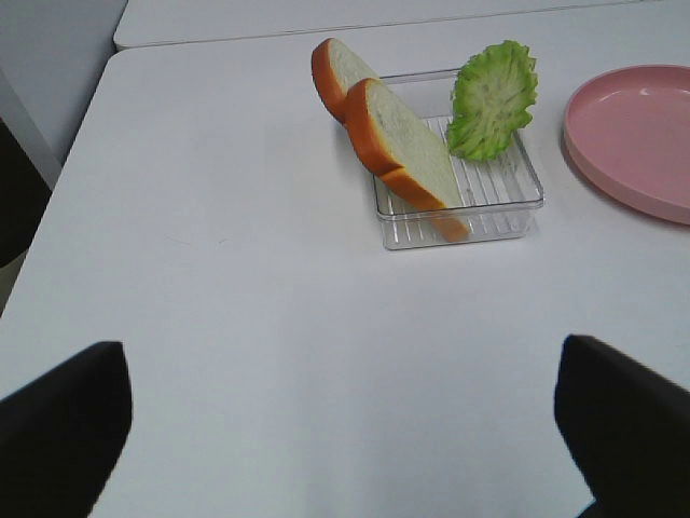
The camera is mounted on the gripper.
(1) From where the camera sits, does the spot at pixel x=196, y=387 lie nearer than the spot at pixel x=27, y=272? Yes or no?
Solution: yes
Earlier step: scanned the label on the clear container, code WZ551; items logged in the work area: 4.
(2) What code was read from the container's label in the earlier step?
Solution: WZ551
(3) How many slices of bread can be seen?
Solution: There are two slices of bread.
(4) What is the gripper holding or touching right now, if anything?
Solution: Nothing
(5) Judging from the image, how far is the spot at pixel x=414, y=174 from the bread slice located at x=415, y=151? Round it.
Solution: 5 cm
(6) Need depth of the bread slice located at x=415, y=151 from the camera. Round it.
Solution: 44 cm
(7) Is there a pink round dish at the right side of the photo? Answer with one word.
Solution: Yes
